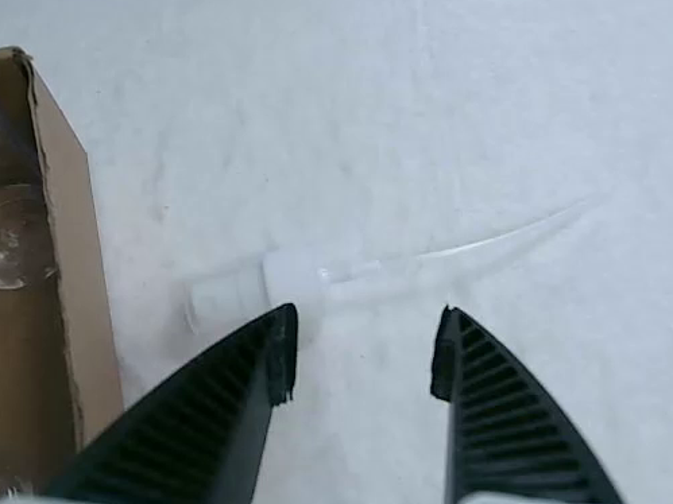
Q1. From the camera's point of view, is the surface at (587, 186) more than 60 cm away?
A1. no

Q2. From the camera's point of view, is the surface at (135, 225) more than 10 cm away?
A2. yes

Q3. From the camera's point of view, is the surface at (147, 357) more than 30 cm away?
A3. no

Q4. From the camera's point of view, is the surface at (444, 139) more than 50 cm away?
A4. no

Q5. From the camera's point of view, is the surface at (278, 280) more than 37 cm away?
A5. no

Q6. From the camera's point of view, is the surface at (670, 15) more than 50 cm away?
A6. no

